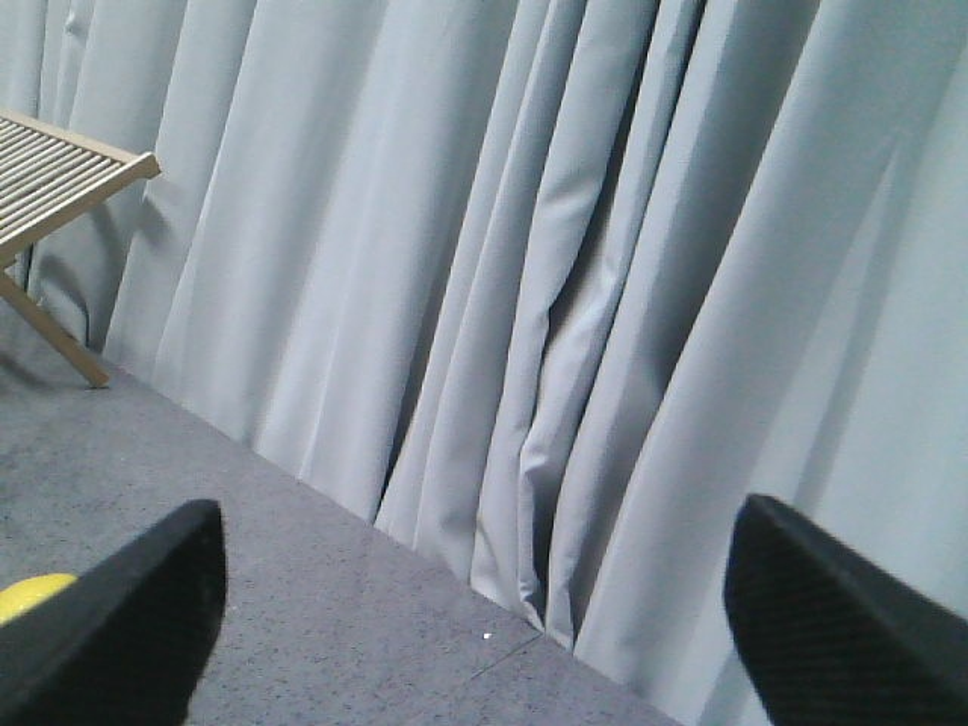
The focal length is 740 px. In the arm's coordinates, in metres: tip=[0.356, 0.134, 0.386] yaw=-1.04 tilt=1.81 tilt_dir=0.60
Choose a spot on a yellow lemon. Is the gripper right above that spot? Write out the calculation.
Yellow lemon: at (24, 593)
Where the gripper would land: below the image
Gap right in the image: about -0.189 m
Gap up in the image: about 0.236 m
Image right, in the arm's axes = (cos(yaw), sin(yaw)) = (cos(-1.04), sin(-1.04)) = (0.506, -0.862)
Image up, in the arm's axes = (-sin(yaw), cos(yaw)) = (0.862, 0.506)
Move = gap right * image right + gap up * image up = -0.189 * (0.506, -0.862) + 0.236 * (0.862, 0.506) = (0.108, 0.282) m
Goal = tip + move = (0.356, 0.134) + (0.108, 0.282) = (0.464, 0.416) m
Length of the move = sqrt(0.108^2 + 0.282^2) = 0.302 m
Lined up (within 0.02 m)? 0.302 >= 0.02, so no
